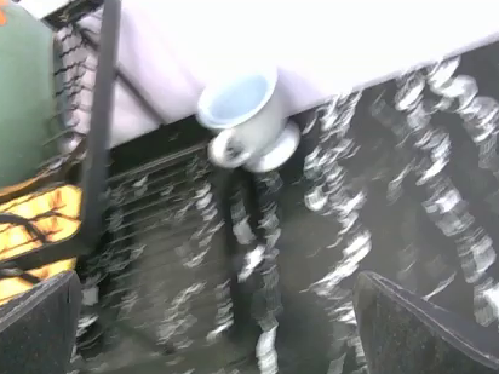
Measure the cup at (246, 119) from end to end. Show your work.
Physical span ≈ 10.8 cm
Opposite edges: (233, 79), (263, 171)
Apparent span = √((263 - 233)² + (171 - 79)²) = 97 px
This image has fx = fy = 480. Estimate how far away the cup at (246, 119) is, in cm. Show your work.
Distance from the camera = focal length × physical span / apparent span = 480 × 10.8 / 97 = 53.4 cm
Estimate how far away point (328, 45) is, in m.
0.50
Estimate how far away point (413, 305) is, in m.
0.11
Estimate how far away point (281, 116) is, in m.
0.51
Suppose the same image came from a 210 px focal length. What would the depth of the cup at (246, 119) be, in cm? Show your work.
Distance from the camera = focal length × physical span / apparent span = 210 × 10.8 / 97 = 23.4 cm
